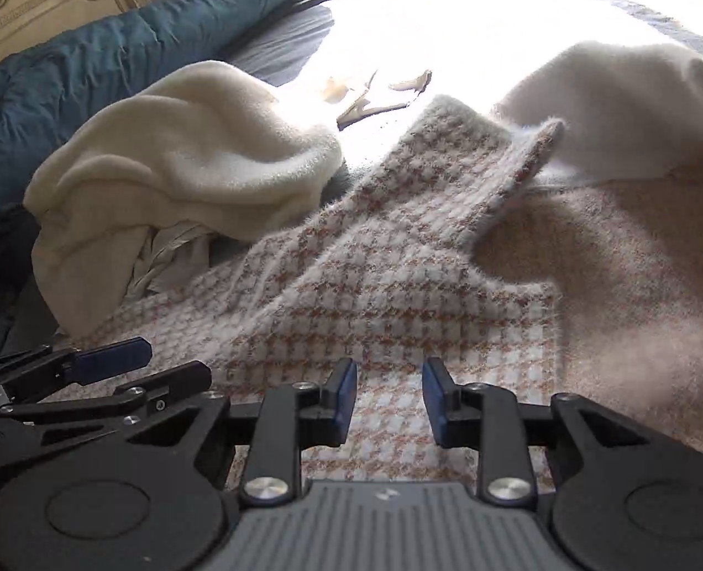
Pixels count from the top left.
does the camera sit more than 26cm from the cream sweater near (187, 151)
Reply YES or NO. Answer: YES
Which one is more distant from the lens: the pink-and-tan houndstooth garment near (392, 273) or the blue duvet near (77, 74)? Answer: the blue duvet
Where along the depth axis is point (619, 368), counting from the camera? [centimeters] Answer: around 14.6cm
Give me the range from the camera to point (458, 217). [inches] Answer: around 8.9in
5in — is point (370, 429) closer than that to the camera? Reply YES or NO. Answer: NO
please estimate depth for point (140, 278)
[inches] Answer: around 13.1in
